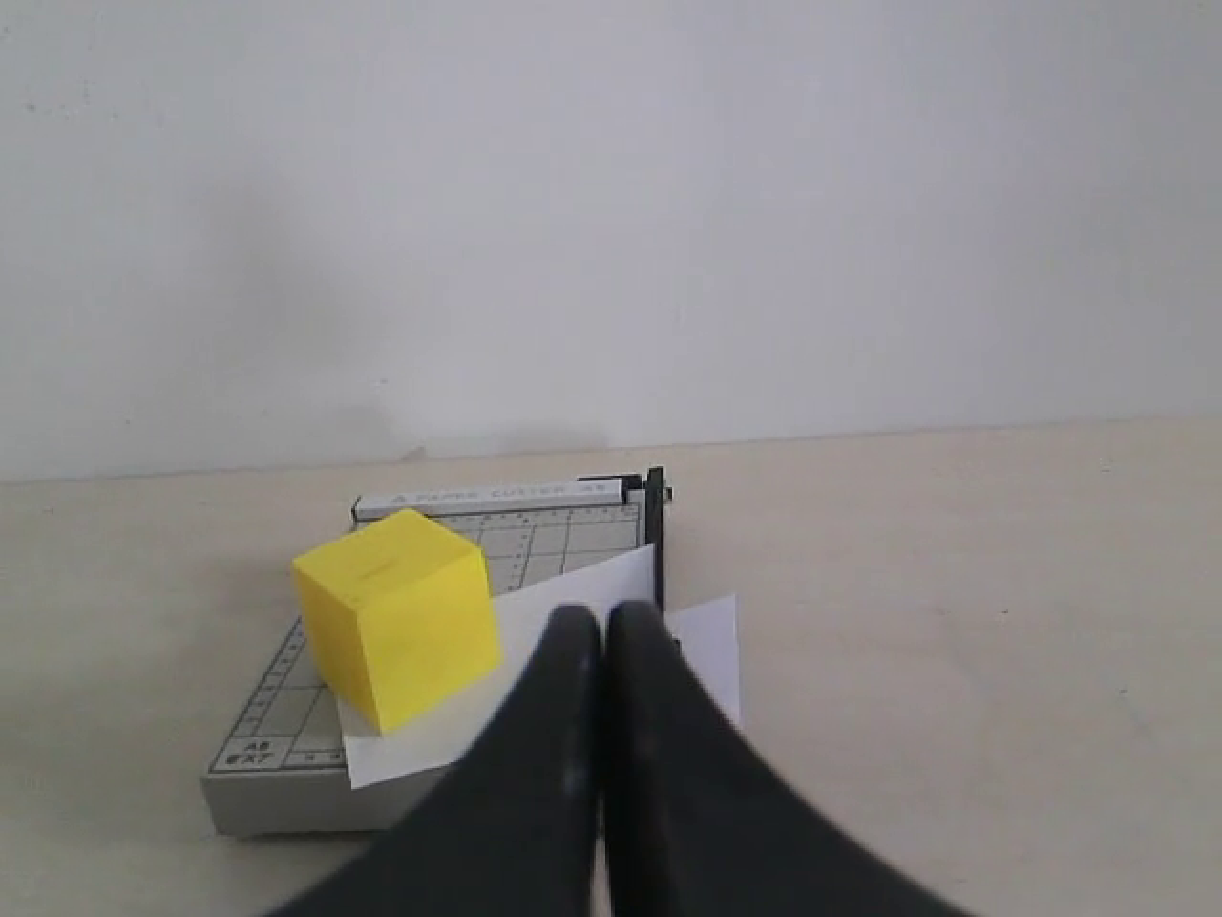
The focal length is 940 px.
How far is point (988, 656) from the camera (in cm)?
45.3
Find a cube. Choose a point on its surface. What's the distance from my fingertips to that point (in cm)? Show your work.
Where the fingertips would meet: pixel (603, 668), depth ~ 12.0 cm
Cube: pixel (396, 616), depth ~ 37.8 cm
Ahead = object depth - fingertip depth = 37.8 - 12.0 = 25.8 cm
Right of the fingertips ~ -8.4 cm
Down from the fingertips ~ 4.7 cm
Distance = sqrt(ahead**2 + right**2 + down**2) = sqrt(25.8**2 + (-8.4)**2 + 4.7**2) = 27.5 cm
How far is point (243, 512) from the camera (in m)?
0.677
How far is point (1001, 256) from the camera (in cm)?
62.3
